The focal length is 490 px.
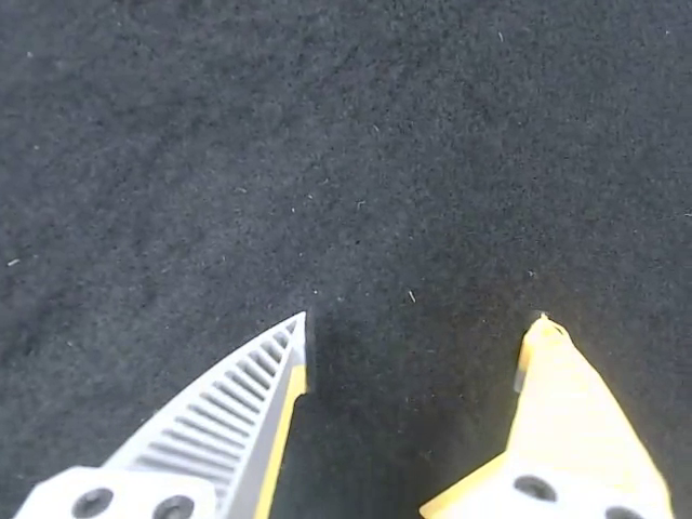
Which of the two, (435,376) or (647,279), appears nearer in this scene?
(435,376)

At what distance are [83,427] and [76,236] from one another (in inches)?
2.05

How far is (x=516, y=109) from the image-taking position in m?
0.174

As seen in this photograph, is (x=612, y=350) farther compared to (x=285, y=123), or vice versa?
(x=612, y=350)

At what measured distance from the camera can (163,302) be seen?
0.461 feet

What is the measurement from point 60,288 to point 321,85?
9.7cm

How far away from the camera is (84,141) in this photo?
13.8 centimetres

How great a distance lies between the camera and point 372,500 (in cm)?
15.2

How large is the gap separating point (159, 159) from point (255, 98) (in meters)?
0.034

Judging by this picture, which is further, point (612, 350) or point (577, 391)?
point (612, 350)

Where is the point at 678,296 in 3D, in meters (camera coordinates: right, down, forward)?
(0.130, 0.017, 0.186)

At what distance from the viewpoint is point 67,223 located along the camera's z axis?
0.446 ft

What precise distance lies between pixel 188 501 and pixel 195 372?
0.072 m

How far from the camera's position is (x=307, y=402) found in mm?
149

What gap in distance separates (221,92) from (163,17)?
0.027 metres

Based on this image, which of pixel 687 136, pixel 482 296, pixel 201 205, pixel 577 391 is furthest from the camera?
pixel 687 136

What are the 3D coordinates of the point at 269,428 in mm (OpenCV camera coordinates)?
(-13, 34, 97)

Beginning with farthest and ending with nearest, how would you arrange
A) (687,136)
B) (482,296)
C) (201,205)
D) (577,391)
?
1. (687,136)
2. (482,296)
3. (201,205)
4. (577,391)

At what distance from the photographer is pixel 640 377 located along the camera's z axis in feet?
0.591

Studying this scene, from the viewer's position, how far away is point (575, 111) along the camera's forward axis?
0.180 m

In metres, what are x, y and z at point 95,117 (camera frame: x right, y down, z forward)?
(-0.067, -0.038, 0.139)

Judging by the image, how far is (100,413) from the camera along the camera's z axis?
134mm

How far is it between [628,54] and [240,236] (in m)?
0.162
